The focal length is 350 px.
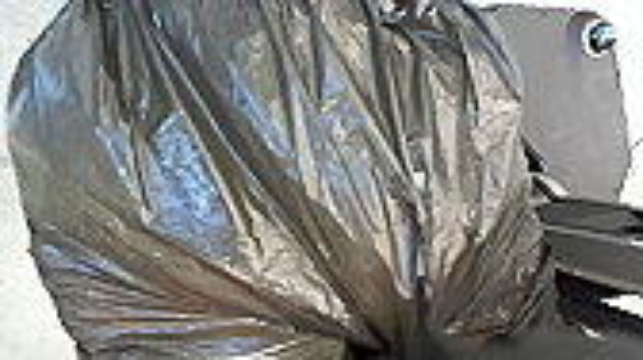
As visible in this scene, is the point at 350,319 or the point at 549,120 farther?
the point at 549,120

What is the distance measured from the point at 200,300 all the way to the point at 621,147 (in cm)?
68.9

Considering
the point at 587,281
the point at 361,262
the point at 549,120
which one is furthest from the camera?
the point at 549,120

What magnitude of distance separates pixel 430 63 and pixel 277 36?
0.07 m

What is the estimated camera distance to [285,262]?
13.9cm

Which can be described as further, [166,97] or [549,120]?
[549,120]

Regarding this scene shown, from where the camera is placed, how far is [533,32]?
1.692 ft

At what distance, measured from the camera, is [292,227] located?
13.9cm

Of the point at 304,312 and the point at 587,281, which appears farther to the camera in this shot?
the point at 587,281

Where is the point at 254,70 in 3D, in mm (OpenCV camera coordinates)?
(-27, -45, 143)

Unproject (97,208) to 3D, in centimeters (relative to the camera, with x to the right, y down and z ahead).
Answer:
(-10.8, 1.4, 16.7)

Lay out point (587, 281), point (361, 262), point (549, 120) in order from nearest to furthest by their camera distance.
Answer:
point (361, 262)
point (587, 281)
point (549, 120)

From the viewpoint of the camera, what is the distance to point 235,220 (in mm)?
143

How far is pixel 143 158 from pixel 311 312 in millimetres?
101

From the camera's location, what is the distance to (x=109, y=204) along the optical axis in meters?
0.16

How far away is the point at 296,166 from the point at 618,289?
0.23m

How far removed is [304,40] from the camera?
0.14 metres

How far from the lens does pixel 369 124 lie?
13.4cm

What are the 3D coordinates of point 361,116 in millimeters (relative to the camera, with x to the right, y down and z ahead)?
(16, -25, 135)

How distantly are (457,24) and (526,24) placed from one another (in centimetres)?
46.1

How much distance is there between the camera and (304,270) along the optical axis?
0.455ft

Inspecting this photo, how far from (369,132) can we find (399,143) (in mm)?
13

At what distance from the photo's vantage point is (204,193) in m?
0.15
